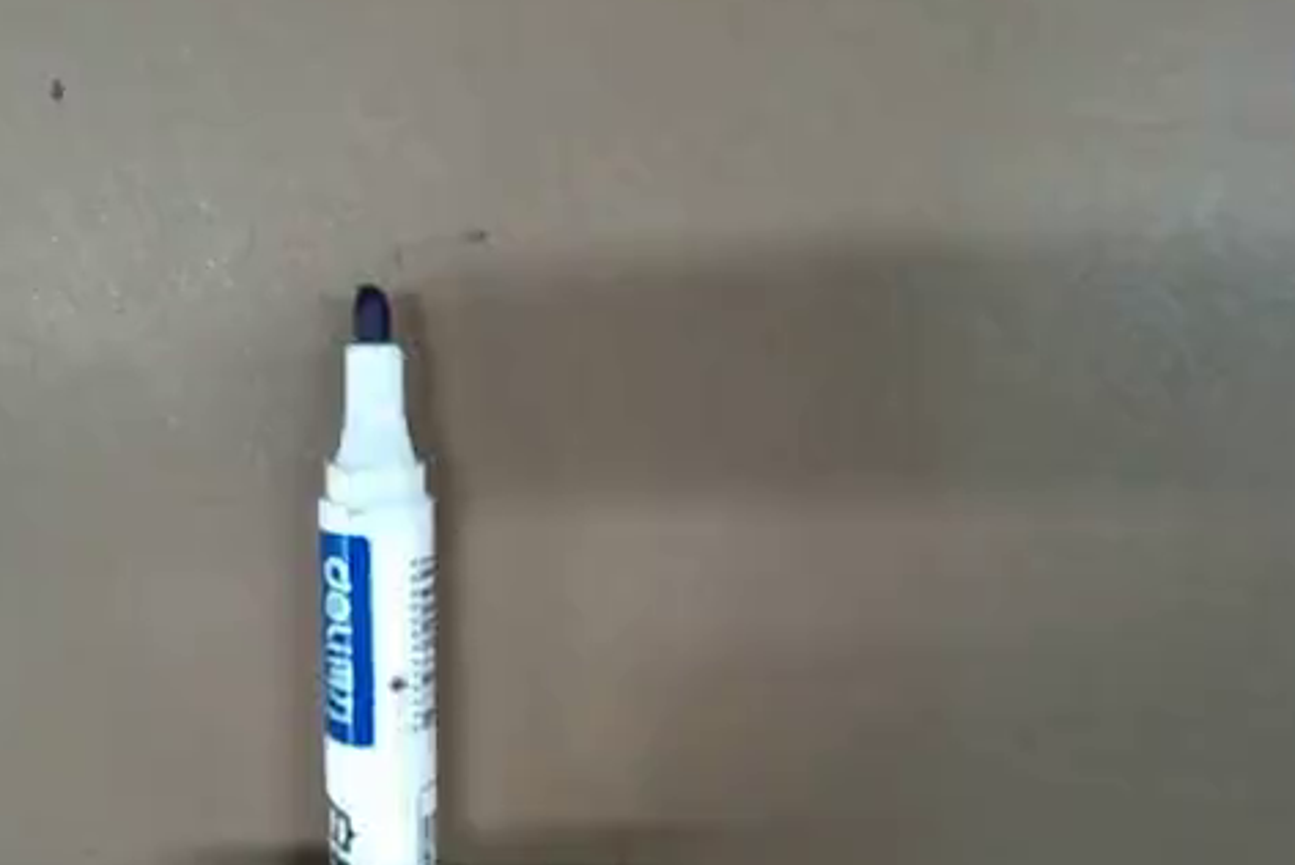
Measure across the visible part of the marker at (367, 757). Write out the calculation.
Actual size ≈ 1.4 cm
Endpoints: (326, 758), (435, 757)
Size in pixels = √((435 − 326)² + (758 − 757)²) = 109 px
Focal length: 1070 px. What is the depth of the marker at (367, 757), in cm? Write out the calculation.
Distance = focal length × actual size / size in pixels = 1070 × 1.4 / 109 = 13.7 cm
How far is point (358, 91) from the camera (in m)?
0.133
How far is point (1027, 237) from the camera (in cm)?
13.3
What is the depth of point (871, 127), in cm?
13.1
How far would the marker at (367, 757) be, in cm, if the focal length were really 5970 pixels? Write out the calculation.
Distance = focal length × actual size / size in pixels = 5970 × 1.4 / 109 = 76.7 cm
